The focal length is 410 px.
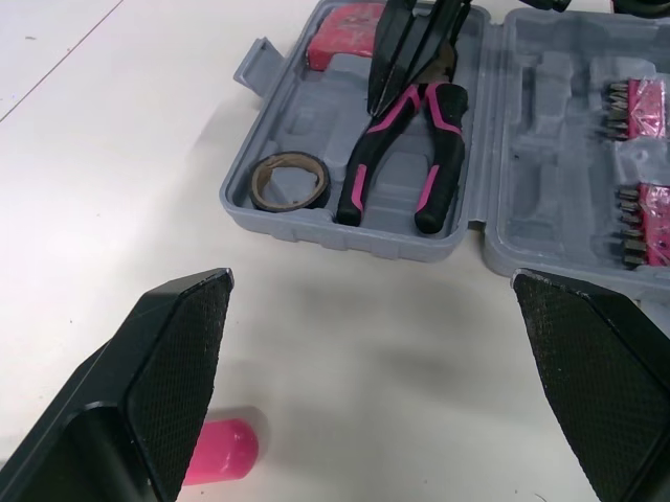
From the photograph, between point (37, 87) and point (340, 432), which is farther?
point (37, 87)

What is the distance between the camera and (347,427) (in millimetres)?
161

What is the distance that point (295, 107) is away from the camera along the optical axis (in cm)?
25.4

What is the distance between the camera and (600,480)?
69 millimetres

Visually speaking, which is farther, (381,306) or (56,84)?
(56,84)

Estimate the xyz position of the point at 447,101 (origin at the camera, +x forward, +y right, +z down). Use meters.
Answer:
(0.224, 0.062, -0.081)

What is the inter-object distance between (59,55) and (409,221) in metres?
0.321

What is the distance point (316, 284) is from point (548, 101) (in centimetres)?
16.7

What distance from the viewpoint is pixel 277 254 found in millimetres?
204

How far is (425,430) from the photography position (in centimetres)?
15.9

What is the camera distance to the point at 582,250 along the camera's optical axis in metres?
0.190

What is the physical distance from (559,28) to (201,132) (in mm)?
241

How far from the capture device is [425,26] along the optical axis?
22.0 cm

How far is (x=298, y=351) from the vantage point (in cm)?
17.8

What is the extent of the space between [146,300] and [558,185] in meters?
0.205

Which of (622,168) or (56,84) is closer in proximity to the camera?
(622,168)

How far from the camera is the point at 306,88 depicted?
26.3 centimetres

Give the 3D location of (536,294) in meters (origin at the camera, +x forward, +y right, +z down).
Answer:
(0.092, 0.045, 0.010)

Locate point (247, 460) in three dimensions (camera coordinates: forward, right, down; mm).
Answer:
(150, -32, 77)

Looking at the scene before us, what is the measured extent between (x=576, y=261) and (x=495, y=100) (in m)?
0.101

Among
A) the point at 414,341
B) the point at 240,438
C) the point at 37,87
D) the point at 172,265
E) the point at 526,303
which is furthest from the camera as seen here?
the point at 37,87

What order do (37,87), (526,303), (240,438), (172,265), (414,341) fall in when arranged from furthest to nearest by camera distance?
(37,87), (172,265), (414,341), (240,438), (526,303)

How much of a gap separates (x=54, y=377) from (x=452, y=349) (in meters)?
0.175
